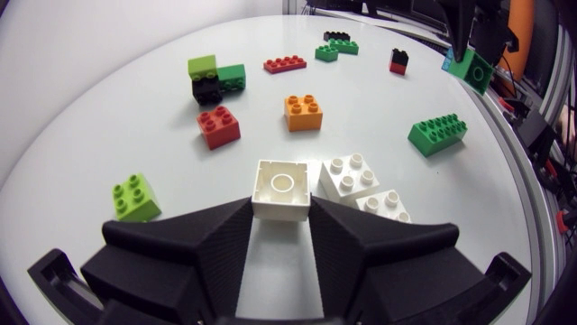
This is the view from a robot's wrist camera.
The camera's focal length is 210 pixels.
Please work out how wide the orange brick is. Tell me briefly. Just about 0.034 m.
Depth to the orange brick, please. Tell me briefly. 0.184 m from the camera.
